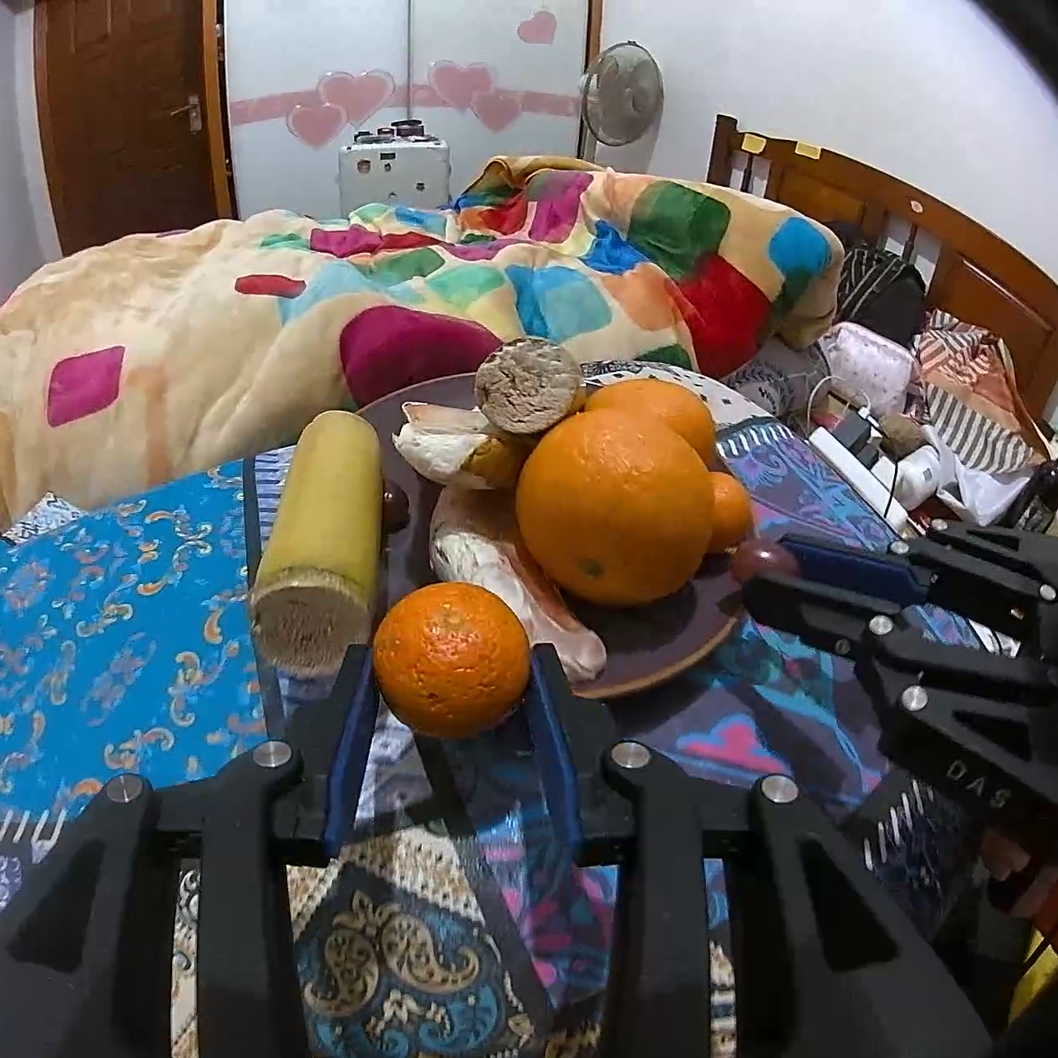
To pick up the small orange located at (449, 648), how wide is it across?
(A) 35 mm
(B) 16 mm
A
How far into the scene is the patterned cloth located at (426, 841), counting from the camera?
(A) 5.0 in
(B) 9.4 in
A
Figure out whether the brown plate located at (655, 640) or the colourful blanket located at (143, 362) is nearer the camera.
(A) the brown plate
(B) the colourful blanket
A
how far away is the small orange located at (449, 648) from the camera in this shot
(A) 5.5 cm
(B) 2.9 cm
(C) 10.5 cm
C
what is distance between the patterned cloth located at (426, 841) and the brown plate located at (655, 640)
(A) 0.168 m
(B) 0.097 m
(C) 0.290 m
B
